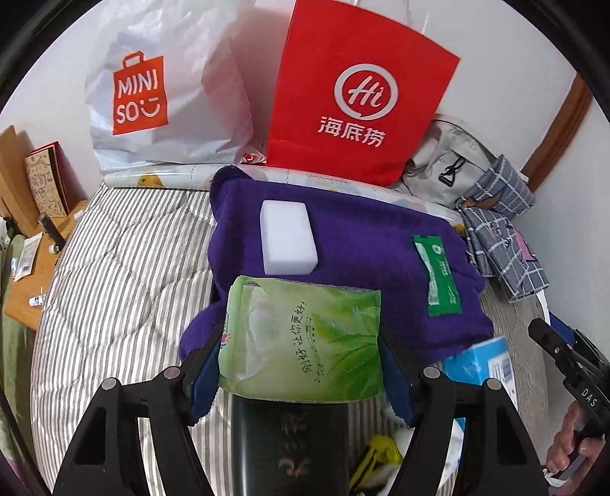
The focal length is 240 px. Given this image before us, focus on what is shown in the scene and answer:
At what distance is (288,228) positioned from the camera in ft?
0.79

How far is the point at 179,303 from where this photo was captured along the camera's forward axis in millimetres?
208

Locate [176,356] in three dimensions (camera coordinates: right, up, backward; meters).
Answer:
(-0.115, -0.084, -0.182)

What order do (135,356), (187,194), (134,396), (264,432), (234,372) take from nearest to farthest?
(134,396) < (234,372) < (264,432) < (135,356) < (187,194)

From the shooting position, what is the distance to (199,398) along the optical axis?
0.07m

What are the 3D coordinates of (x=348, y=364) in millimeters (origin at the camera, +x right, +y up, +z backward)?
(19, -42, -90)

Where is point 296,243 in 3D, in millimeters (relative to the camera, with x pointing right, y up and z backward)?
(-5, 21, -232)

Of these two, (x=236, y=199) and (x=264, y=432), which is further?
(x=236, y=199)

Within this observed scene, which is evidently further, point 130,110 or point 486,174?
point 486,174

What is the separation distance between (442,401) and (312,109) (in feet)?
1.06

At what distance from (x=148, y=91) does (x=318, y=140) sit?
9.42 inches

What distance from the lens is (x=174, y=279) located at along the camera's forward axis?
0.22 metres

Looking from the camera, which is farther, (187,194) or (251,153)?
(251,153)

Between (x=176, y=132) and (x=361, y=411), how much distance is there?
0.36 metres

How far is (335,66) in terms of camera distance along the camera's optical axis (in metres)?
0.20

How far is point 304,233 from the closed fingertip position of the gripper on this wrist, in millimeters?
130

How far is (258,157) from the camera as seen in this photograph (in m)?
0.34

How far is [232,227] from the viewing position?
23.2cm

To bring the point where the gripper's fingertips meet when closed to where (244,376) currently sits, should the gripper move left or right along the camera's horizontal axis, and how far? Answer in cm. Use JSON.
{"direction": "left", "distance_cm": 2.2}

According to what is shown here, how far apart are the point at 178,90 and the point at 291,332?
259mm

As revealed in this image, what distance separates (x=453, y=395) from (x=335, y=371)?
0.159 ft

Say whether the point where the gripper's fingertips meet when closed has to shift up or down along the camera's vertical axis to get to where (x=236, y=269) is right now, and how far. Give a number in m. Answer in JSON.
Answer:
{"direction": "up", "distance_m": 0.030}

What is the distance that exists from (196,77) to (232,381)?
10.44 inches

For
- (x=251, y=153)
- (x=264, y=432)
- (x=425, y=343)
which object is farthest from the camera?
(x=251, y=153)

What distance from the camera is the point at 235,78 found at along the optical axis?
0.21 meters

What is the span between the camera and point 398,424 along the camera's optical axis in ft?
0.61

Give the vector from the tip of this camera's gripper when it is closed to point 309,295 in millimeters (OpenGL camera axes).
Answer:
(4, 21, 27)
